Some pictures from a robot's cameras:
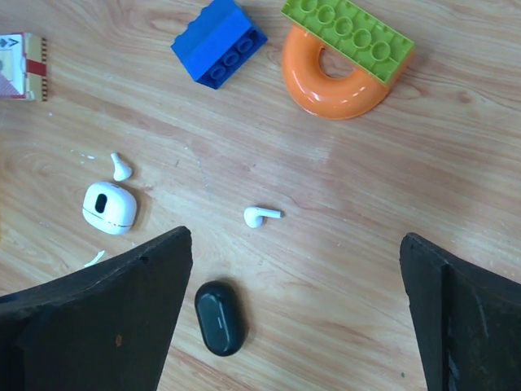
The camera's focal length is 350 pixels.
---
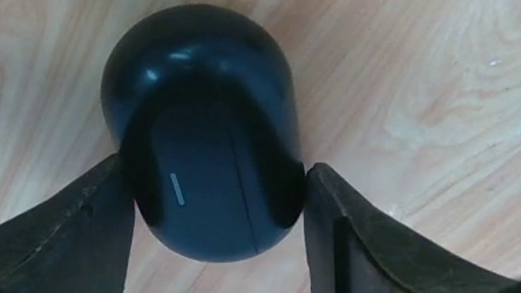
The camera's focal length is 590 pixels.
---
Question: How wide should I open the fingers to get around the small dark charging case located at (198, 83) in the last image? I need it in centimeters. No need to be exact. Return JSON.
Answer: {"value_cm": 4}

